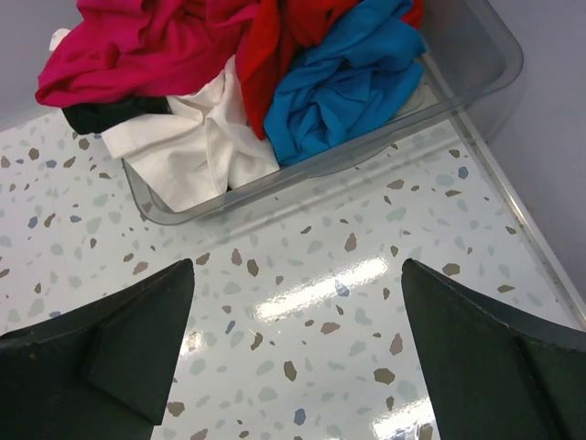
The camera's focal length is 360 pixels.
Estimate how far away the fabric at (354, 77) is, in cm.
37.6
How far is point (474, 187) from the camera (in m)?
0.421
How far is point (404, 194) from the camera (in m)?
0.425
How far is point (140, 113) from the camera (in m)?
0.353
